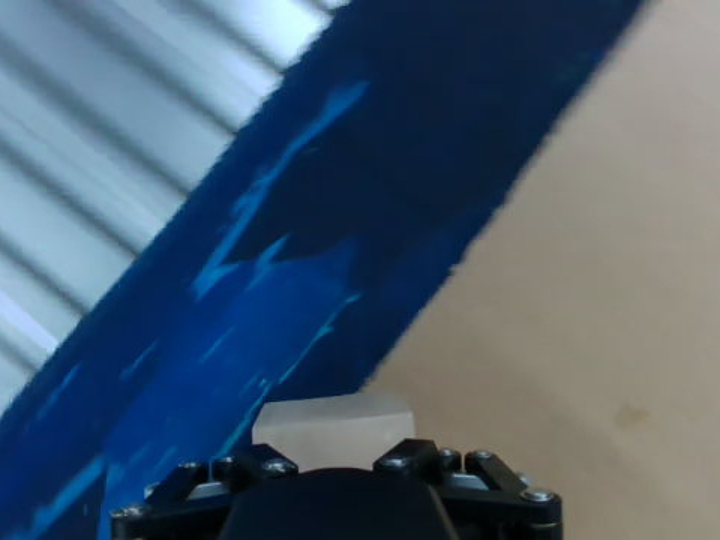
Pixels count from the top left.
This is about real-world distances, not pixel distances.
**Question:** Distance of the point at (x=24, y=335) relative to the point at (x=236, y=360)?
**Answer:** 0.107m.

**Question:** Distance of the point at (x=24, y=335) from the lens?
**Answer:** 0.336m.

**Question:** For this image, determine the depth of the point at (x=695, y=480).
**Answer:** 0.328m.

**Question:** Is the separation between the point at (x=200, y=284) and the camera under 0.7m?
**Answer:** Yes.

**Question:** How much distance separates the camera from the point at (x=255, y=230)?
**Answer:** 0.338m.

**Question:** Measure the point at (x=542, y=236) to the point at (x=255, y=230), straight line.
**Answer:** 0.142m.

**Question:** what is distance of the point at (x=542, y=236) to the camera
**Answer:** 0.335m.

